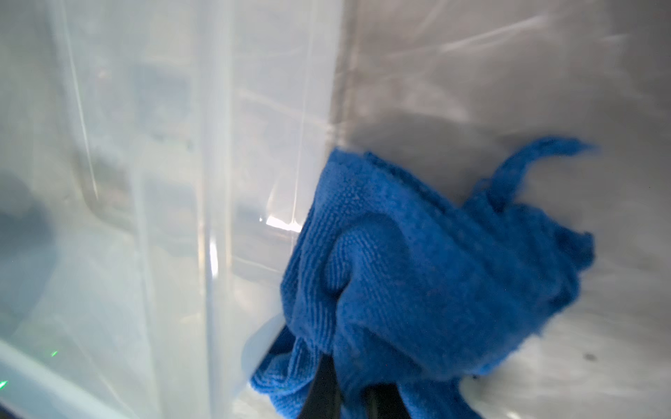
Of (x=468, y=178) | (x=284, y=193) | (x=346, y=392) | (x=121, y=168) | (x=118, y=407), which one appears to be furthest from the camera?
(x=118, y=407)

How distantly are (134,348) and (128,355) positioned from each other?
0.01m

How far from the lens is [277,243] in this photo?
0.385 ft

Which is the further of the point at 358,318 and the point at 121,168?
the point at 121,168

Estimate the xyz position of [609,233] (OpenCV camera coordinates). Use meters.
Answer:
(0.091, 0.009, 0.080)

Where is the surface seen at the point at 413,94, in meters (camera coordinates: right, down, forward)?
(0.026, -0.037, 0.085)

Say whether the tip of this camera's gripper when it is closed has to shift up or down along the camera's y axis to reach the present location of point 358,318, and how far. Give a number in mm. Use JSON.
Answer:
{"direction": "up", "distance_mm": 19}

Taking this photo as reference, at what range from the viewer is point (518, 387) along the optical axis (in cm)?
10.3

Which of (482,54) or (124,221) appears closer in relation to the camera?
(482,54)

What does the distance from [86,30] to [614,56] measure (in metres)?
0.21

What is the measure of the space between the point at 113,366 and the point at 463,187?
10.82 inches

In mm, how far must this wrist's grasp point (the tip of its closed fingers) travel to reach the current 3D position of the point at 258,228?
62

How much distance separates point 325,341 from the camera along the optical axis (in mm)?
76

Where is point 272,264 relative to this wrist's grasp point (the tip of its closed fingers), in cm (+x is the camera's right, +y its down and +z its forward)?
(-3.6, -2.2, 2.7)

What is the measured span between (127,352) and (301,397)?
0.17 meters

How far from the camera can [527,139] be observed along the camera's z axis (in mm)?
79

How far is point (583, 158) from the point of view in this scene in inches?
3.00

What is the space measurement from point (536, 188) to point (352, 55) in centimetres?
7.9

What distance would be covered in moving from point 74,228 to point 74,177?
0.114 feet

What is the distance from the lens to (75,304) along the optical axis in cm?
17.6

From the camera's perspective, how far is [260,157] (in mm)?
107

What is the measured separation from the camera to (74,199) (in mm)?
148

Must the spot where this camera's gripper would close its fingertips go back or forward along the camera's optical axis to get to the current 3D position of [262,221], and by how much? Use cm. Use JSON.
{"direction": "forward", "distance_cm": 2.1}

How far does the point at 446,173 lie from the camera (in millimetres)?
89

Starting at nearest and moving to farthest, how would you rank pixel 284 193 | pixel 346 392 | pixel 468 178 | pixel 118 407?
pixel 346 392, pixel 468 178, pixel 284 193, pixel 118 407

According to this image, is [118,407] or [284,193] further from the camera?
[118,407]

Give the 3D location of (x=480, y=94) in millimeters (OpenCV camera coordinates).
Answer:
(47, -35, 79)
